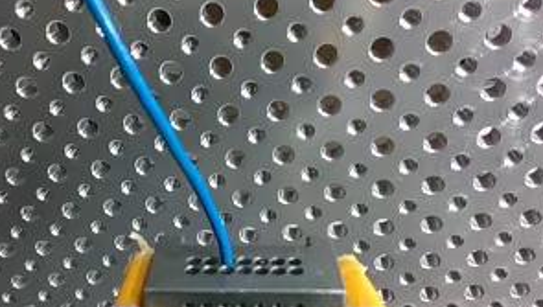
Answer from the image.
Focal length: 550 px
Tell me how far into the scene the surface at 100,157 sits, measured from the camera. 0.237 m
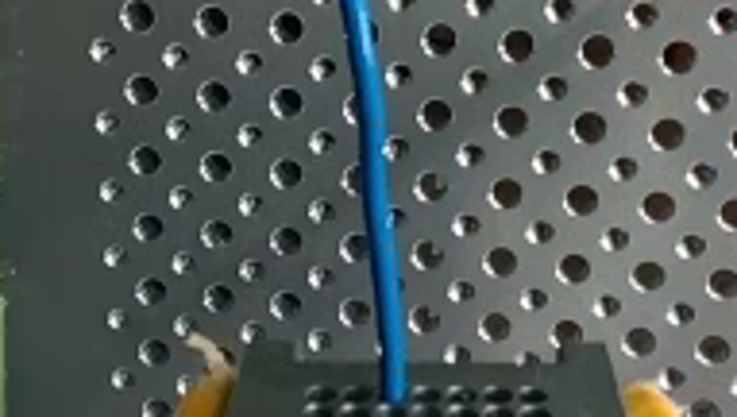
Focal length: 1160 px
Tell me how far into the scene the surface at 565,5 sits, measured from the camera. 0.294 m
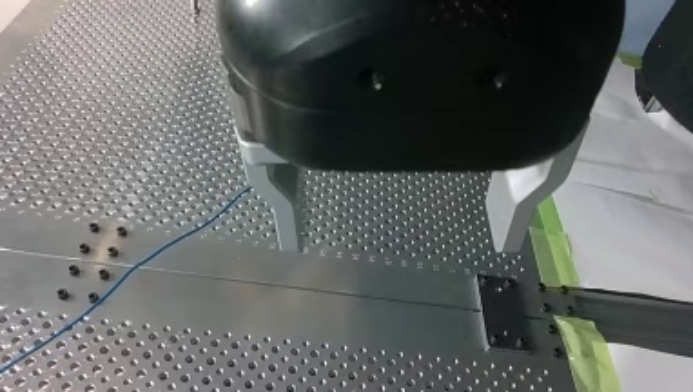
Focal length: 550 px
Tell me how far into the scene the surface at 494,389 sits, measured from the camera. 0.562 m
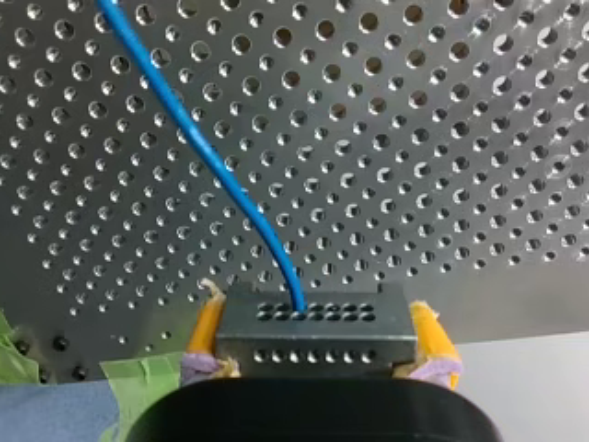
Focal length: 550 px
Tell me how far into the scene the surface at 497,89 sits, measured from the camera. 0.276 m
